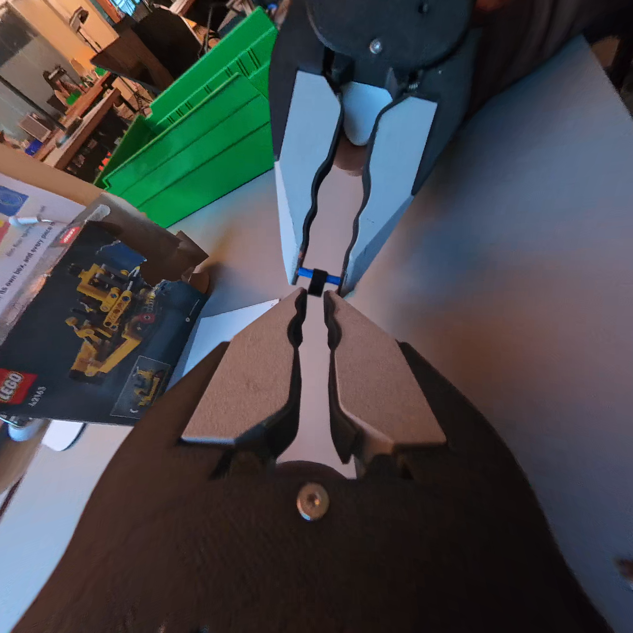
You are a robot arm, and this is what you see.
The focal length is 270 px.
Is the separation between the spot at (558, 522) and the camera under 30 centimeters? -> yes
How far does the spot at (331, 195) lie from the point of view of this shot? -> 27.5 centimeters.
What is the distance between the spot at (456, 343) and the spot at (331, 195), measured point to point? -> About 19.7 centimeters, straight-line.
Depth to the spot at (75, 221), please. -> Maybe 22.6 centimeters.
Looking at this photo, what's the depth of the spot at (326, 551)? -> Somewhere near 4.4 centimeters.
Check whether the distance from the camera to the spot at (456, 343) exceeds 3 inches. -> yes
